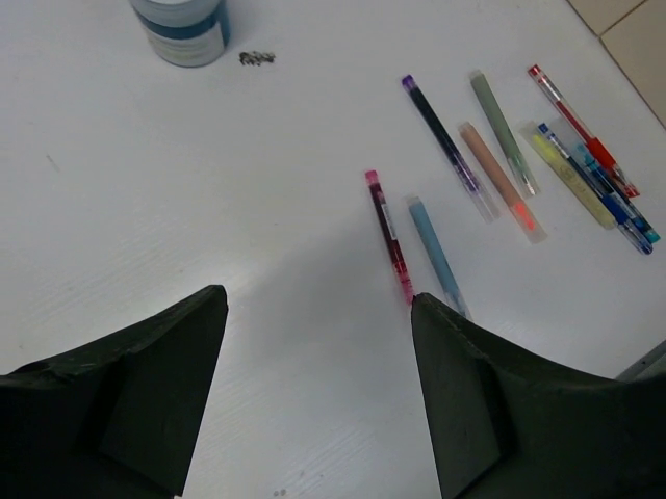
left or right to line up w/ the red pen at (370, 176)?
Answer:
right
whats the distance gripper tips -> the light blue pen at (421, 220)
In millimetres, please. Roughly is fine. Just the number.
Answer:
199
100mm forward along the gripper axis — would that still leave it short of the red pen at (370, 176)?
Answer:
yep
